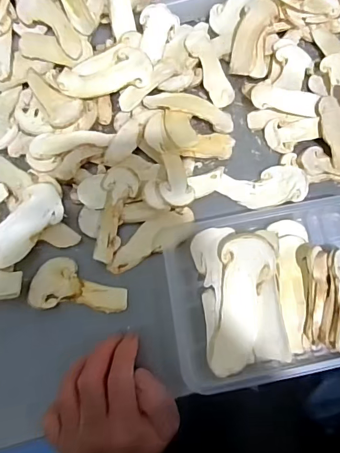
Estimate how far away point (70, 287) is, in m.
0.35
